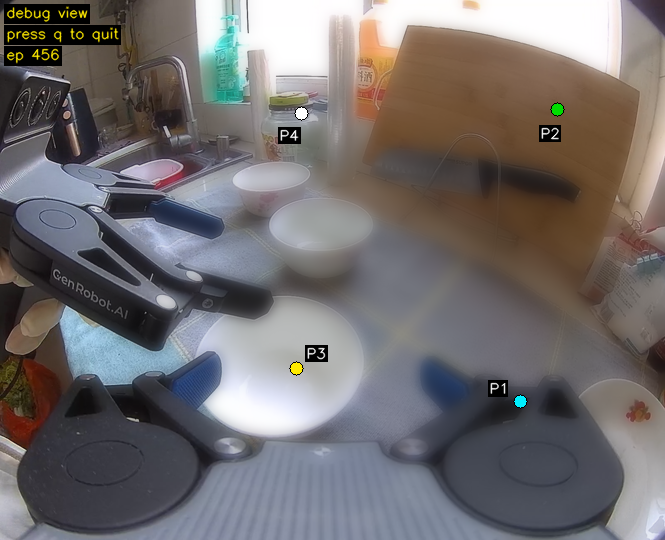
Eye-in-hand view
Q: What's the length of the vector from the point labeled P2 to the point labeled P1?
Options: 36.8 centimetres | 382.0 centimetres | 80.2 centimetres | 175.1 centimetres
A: 36.8 centimetres
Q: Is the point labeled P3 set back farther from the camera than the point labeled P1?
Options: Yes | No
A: Yes
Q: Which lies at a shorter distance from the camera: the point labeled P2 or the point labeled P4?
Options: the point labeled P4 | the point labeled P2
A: the point labeled P2
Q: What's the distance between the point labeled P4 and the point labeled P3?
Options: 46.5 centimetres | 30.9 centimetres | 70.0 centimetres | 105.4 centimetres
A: 46.5 centimetres
